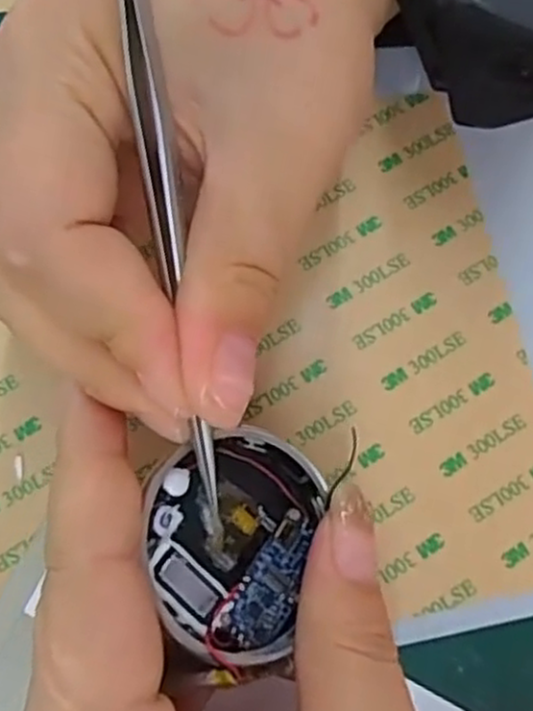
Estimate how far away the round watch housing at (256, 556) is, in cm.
14.8
